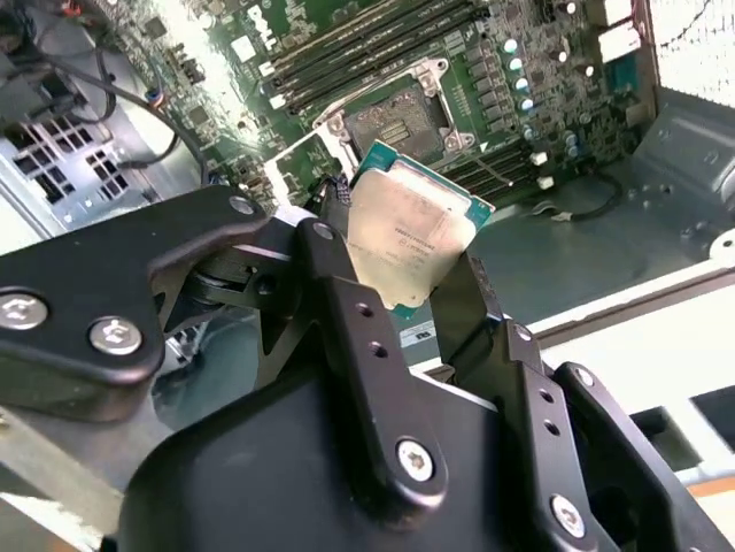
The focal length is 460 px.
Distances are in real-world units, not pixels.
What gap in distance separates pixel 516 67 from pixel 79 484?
32.4cm

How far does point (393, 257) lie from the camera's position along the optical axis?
15.4 cm

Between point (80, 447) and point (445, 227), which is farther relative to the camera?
point (445, 227)

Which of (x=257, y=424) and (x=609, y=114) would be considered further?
(x=609, y=114)

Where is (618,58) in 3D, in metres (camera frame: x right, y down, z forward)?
(0.167, -0.142, 0.298)

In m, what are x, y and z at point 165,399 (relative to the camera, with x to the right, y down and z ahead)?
(-0.153, 0.097, 0.346)

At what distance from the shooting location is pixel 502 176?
0.35 meters

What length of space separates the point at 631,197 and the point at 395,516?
0.995 feet

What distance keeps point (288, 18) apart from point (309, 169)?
0.10 m

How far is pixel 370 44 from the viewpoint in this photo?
0.30 m

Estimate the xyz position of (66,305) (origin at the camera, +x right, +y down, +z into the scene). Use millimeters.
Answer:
(-43, 5, 65)

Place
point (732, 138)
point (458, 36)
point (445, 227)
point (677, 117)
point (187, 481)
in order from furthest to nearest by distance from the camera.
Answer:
point (458, 36)
point (677, 117)
point (732, 138)
point (445, 227)
point (187, 481)

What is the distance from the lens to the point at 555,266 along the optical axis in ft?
0.93

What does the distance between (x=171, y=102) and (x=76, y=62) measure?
2.43 inches

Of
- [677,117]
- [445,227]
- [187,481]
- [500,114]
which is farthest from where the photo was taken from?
[500,114]

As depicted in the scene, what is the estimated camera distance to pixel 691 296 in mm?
224

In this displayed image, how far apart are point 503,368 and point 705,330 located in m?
0.19

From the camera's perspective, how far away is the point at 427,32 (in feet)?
0.98

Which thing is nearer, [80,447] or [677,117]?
[80,447]

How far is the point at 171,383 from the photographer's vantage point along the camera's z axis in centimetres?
35.1

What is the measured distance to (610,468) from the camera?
0.322 feet

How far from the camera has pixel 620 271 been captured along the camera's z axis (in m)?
0.25

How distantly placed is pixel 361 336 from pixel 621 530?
66 millimetres
